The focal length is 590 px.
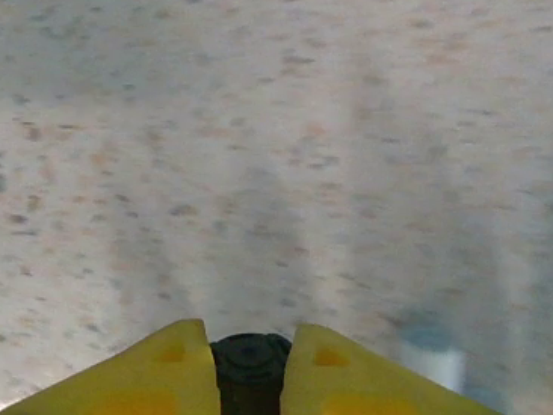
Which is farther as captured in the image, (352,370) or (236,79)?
(236,79)

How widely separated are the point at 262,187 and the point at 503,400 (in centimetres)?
10.8

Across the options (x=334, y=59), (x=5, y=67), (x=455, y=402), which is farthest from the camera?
(x=334, y=59)

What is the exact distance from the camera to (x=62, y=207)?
13.7 centimetres

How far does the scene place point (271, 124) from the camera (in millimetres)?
146

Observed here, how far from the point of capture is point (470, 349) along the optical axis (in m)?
0.185

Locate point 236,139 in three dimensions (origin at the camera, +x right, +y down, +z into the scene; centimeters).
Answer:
(-1.0, -1.7, 14.5)

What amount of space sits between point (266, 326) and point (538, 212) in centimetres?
8.6

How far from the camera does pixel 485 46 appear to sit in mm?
157

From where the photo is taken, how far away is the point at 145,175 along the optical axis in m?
0.141

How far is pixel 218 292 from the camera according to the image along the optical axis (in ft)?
0.509

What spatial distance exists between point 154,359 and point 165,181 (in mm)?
70

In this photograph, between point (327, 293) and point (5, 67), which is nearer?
point (5, 67)

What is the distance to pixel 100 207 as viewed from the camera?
0.458 ft

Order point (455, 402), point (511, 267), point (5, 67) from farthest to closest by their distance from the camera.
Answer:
point (511, 267) > point (5, 67) > point (455, 402)

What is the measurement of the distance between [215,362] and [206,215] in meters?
0.071

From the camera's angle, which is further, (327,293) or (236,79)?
(327,293)

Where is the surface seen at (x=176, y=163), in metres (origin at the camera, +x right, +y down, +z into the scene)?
(-0.024, -0.011, 0.142)

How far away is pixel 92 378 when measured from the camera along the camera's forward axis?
0.073m

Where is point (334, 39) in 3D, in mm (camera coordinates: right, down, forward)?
(14, -42, 144)

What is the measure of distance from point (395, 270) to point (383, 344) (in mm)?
23

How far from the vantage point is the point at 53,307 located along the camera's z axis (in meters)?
0.144

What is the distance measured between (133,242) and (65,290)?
0.066 ft
